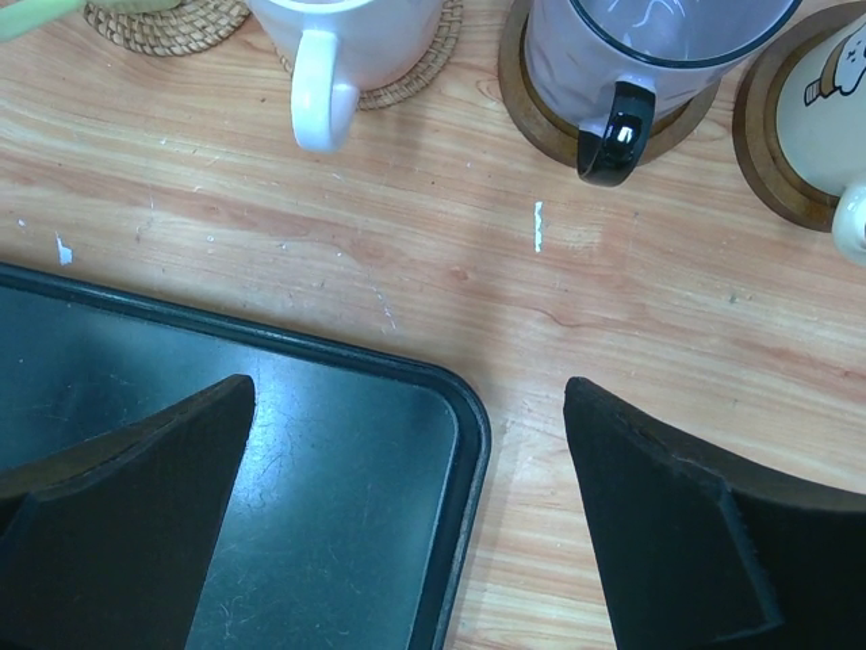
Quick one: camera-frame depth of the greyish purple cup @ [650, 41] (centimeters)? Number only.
25.2
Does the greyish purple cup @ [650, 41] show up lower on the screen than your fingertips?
no
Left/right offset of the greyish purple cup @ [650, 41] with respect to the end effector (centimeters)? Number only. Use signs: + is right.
11.3
